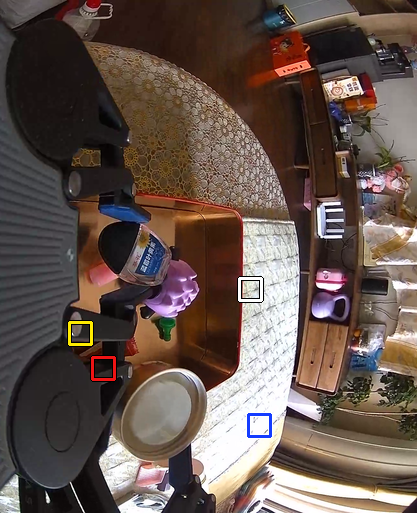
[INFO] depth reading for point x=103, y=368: 7.2 cm.
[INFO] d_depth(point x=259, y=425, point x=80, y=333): 37.8 cm.
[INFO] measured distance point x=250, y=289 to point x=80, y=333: 32.9 cm.
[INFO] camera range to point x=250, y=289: 36.9 cm.
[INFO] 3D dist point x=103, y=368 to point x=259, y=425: 53.6 cm.
